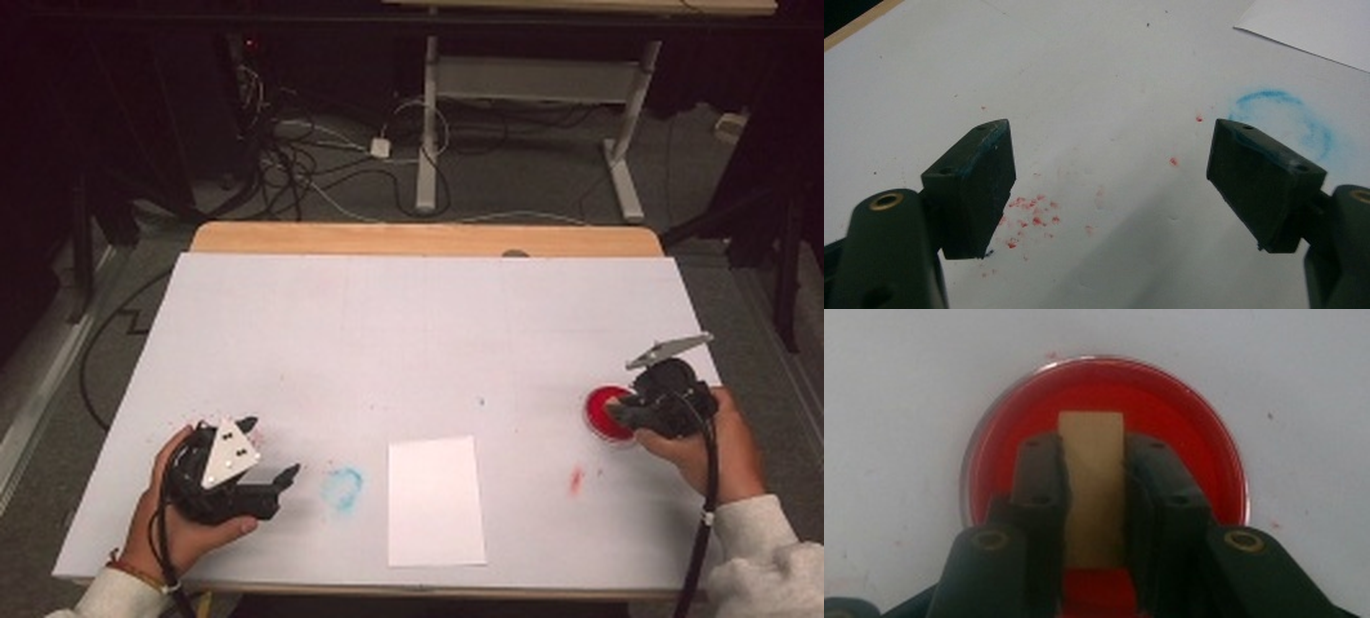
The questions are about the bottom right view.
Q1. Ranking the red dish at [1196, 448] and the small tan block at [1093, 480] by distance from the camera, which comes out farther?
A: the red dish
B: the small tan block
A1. A

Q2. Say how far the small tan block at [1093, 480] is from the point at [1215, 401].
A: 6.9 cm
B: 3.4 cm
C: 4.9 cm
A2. A

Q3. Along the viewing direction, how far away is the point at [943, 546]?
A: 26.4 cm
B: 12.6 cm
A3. B

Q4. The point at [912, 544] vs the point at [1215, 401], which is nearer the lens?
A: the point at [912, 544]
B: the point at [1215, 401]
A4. A

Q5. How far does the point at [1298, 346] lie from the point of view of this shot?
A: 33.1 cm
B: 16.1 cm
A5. B

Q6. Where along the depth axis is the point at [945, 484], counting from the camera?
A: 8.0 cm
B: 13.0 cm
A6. B

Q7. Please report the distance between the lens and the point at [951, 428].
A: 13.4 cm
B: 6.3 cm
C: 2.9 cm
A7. A

